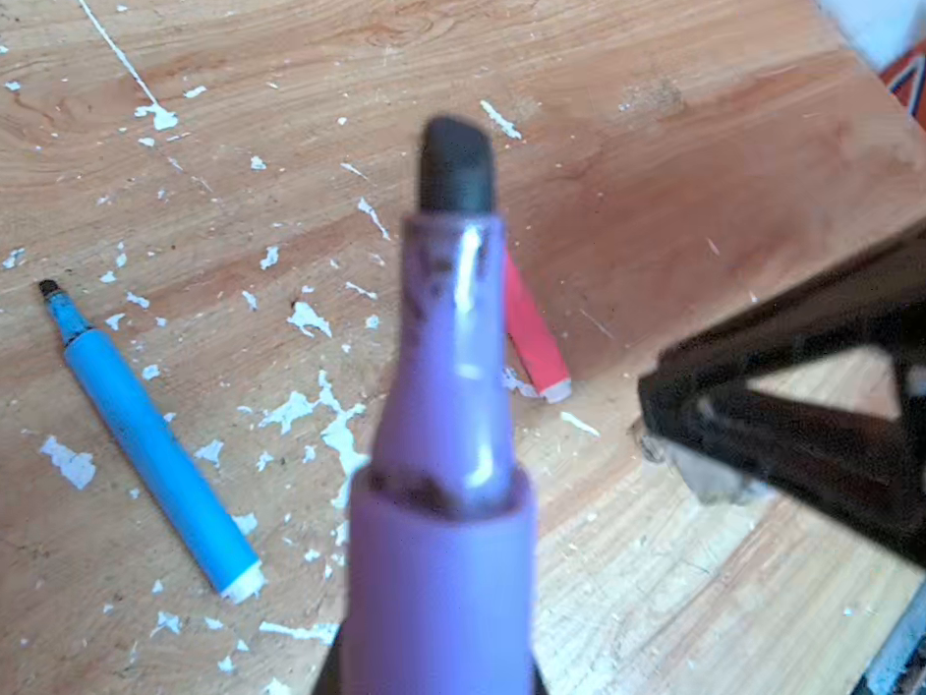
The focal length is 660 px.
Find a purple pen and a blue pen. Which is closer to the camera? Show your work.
Purple pen: pixel (440, 578), depth ≈ 5.0 cm
Blue pen: pixel (165, 468), depth ≈ 21.8 cm
Depths: 5.0 < 21.8
Answer: purple pen
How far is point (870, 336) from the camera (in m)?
0.138
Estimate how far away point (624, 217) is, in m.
0.362
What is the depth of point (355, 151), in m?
0.318
